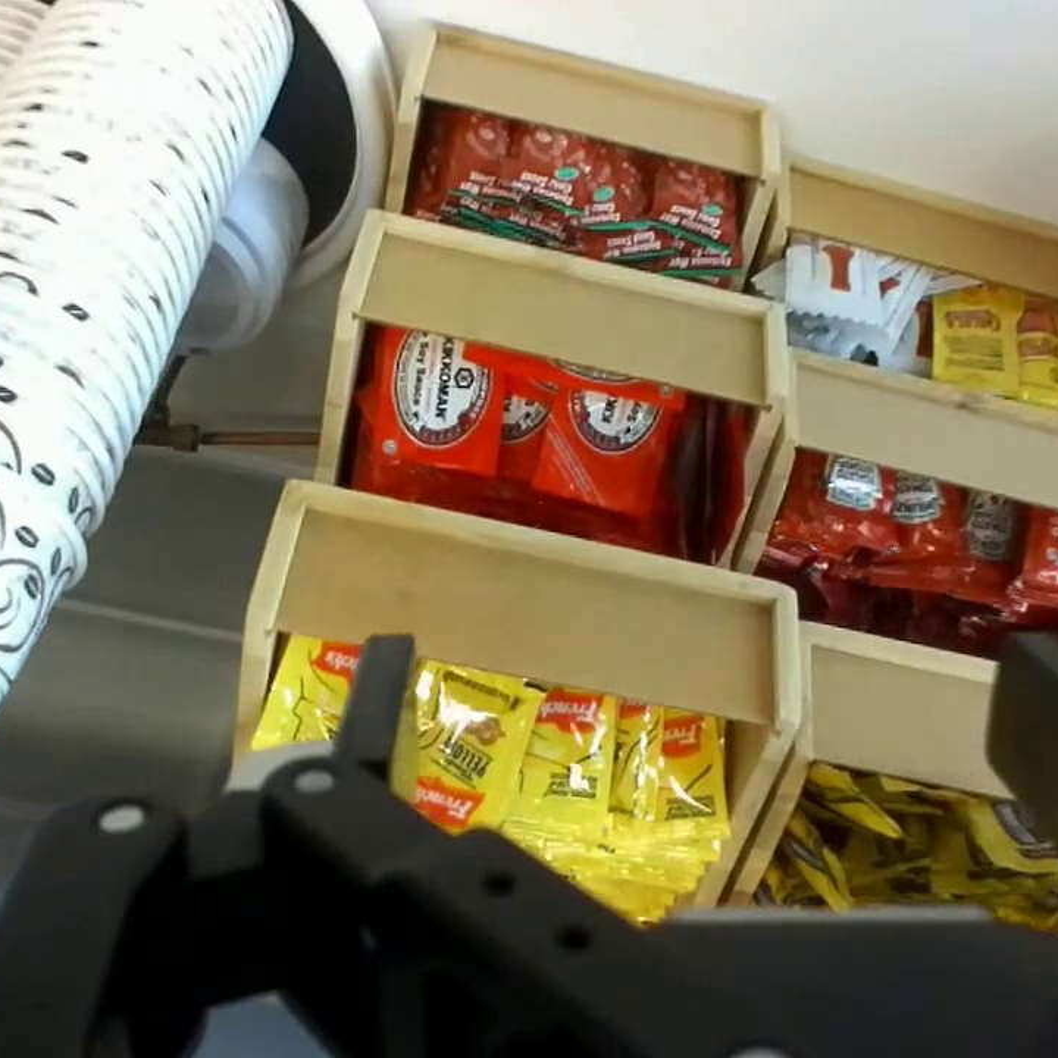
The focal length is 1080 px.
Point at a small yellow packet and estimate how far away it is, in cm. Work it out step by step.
Location: (973, 313)
Edge pixels: (933, 340), (1017, 342)
Apparent span = √((1017 - 933)² + (342 - 340)²) = 84 px
Real span ≈ 3.9 cm
Depth = focal length × real span / apparent span = 1080 × 3.9 / 84 = 50.1 cm
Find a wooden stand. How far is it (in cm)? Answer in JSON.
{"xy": [516, 600], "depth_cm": 33.0}
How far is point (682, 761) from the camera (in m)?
0.34
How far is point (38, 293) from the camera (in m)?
0.33
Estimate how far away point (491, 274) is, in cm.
40.3
